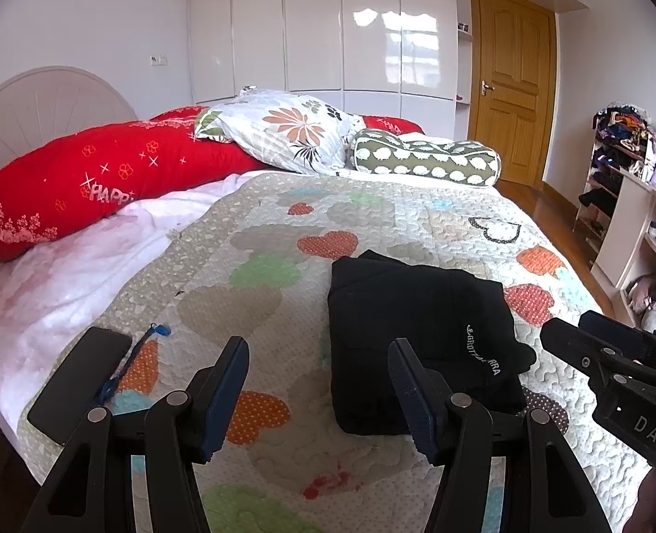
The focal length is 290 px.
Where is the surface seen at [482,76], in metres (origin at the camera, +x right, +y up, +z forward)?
(1.505, 1.836, 2.036)

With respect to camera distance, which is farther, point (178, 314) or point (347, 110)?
point (347, 110)

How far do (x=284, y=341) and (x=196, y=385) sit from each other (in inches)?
8.14

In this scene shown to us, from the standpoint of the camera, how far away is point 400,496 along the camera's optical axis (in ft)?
0.503

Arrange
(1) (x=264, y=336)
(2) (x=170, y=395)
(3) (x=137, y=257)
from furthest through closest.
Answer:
(3) (x=137, y=257), (1) (x=264, y=336), (2) (x=170, y=395)

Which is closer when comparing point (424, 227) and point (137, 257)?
point (137, 257)

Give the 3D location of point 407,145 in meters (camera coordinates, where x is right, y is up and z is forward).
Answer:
(0.223, 0.338, 0.738)

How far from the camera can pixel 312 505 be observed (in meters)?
0.149

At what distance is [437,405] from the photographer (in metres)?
0.072

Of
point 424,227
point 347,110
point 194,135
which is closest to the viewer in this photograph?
point 424,227

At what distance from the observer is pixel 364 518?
140 mm

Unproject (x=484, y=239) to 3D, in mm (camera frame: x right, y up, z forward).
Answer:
(272, 48, 448)

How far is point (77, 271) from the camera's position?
38.9cm

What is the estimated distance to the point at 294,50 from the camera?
5.578 ft

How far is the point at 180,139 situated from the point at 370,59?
5.674 ft

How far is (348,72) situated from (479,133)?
148.7 cm

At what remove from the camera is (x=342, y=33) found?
5.210ft

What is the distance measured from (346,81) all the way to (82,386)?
2.236 meters

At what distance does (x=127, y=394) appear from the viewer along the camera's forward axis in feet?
0.687

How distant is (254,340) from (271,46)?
2277mm

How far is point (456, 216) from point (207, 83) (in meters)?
2.357

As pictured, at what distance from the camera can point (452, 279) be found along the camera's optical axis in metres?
0.290
